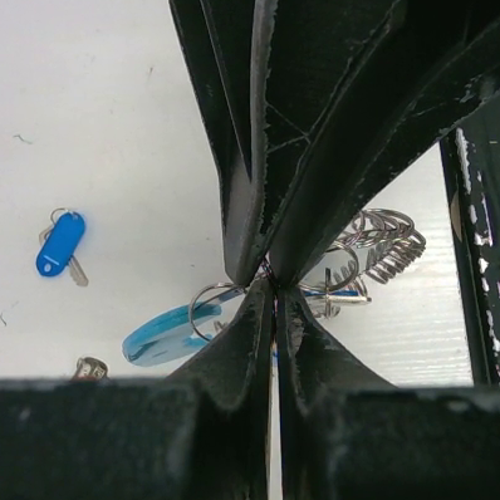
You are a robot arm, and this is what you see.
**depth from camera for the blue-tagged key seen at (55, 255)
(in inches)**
13.2 inches.

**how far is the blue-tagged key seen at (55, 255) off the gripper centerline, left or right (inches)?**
Left: 6.0 inches.

